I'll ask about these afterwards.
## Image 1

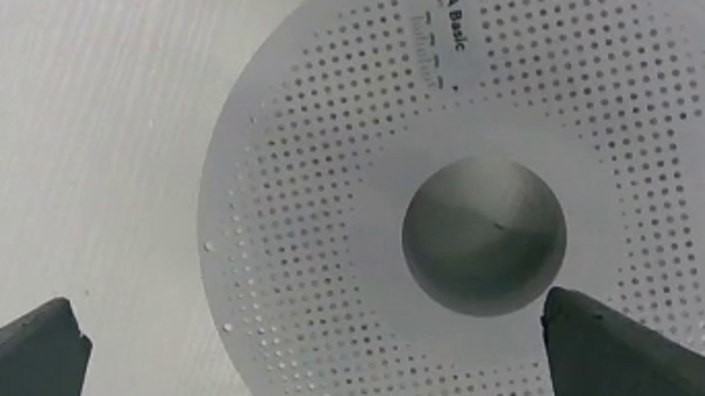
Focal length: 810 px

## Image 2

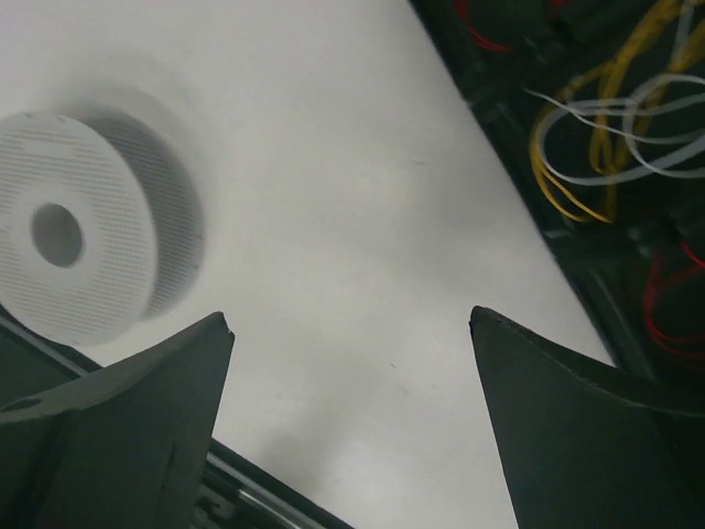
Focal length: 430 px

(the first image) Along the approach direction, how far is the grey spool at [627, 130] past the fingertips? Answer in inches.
4.1 in forward.
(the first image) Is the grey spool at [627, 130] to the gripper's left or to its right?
The answer is right.
